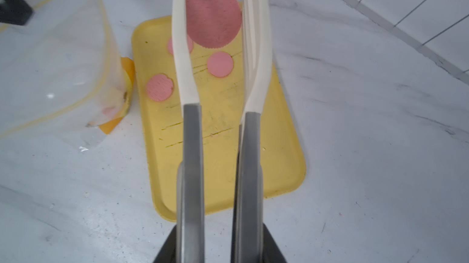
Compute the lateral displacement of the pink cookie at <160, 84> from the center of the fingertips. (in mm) 98 mm to the left
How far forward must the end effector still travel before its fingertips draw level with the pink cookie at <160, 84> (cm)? approximately 25.0 cm
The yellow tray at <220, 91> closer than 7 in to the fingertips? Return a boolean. false
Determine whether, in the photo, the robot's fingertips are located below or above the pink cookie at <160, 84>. below
